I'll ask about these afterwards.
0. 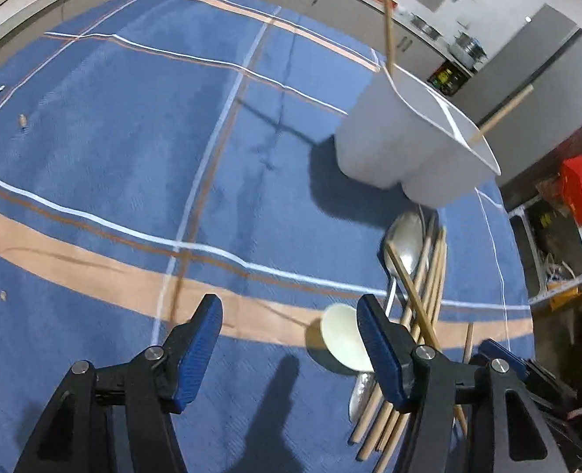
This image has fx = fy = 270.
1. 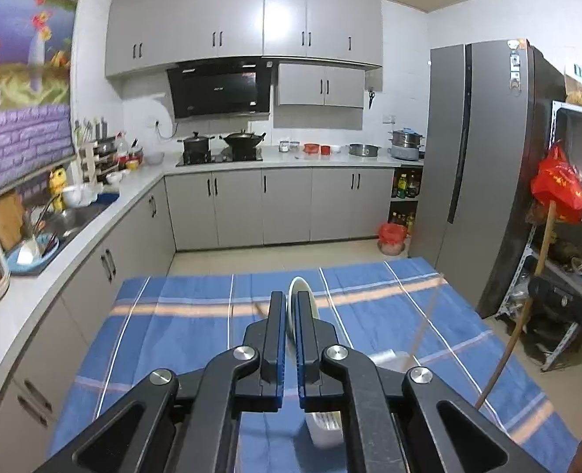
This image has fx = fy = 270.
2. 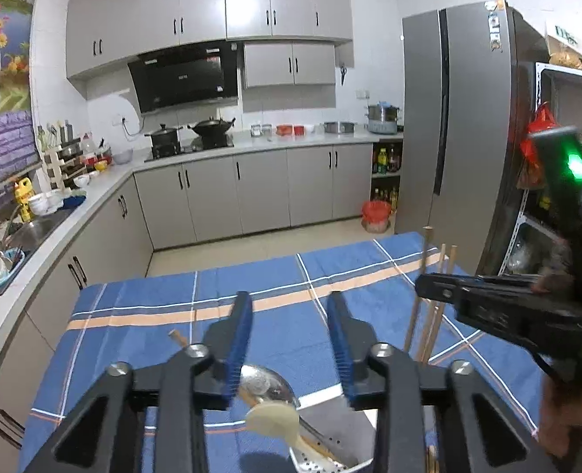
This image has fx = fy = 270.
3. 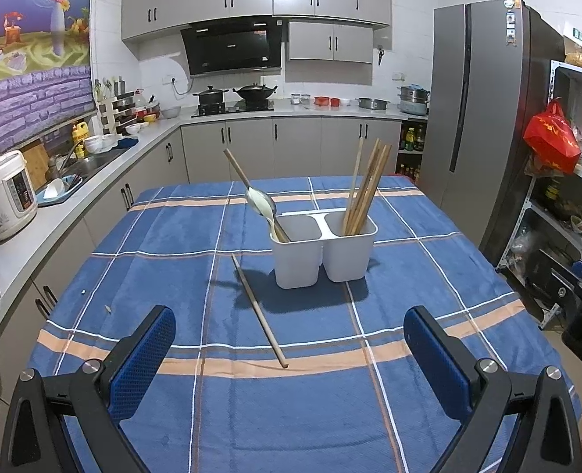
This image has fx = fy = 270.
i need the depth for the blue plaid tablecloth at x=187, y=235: 52.6 cm
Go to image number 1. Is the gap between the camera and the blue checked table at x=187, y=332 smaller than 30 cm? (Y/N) N
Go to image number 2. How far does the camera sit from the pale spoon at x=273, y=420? 15.6 cm
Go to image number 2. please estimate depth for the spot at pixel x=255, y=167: 198.5 cm
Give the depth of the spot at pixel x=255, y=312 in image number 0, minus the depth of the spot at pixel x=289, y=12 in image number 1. -149.1 cm
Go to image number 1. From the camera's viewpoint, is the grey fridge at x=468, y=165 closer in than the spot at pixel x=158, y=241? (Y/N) Y
